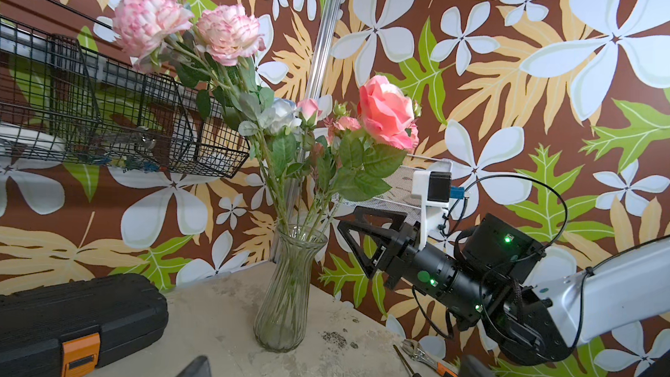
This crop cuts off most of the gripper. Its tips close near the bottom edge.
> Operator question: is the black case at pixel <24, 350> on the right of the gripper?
no
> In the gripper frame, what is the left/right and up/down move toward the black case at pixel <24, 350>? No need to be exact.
36 cm left; 19 cm down
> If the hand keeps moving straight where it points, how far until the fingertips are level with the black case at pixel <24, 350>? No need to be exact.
16 cm
